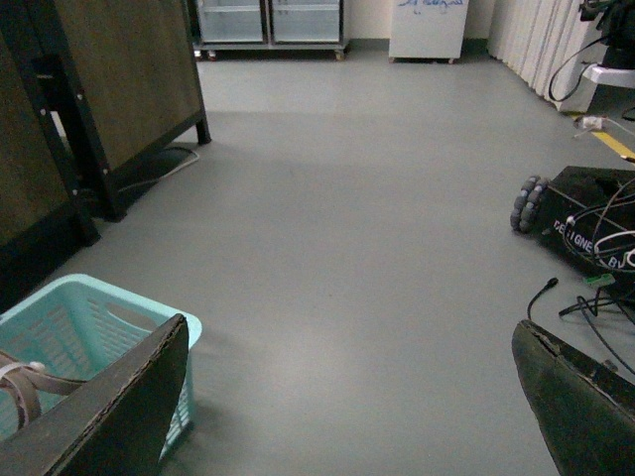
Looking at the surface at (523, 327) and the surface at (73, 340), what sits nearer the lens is the surface at (523, 327).
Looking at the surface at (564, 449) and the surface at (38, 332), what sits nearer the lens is the surface at (564, 449).
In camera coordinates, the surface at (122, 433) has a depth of 71 millimetres.
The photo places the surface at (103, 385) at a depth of 72 millimetres.
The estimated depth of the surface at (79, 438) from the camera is 61 millimetres.
